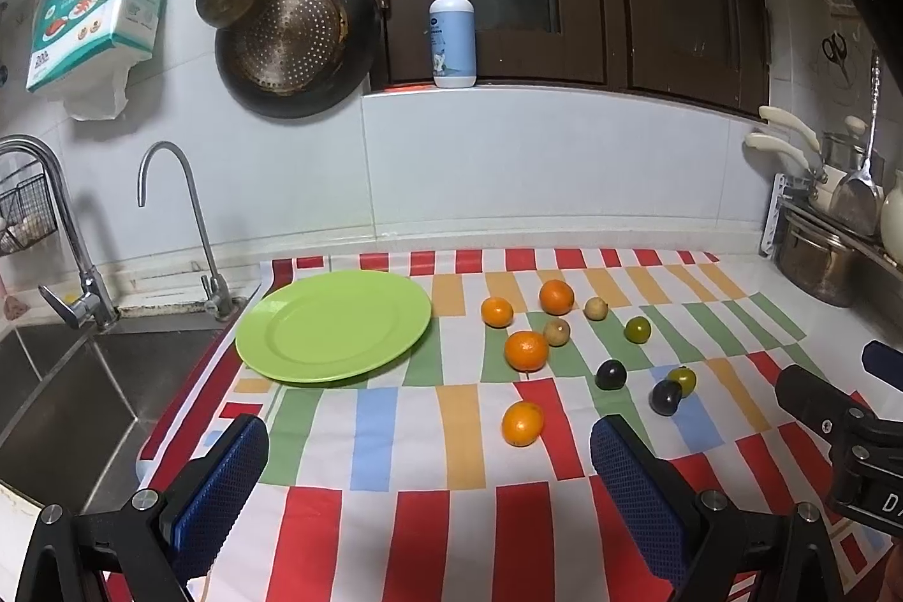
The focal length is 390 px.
After a horizontal flip of the picture, would the dark round fruit located at (x=612, y=374) sit further to the right or left than the bottle located at (x=453, y=20)? left
If this photo were mirrored by mistake, on which side of the dark round fruit located at (x=612, y=374) would the bottle located at (x=453, y=20) appear, right or left? right
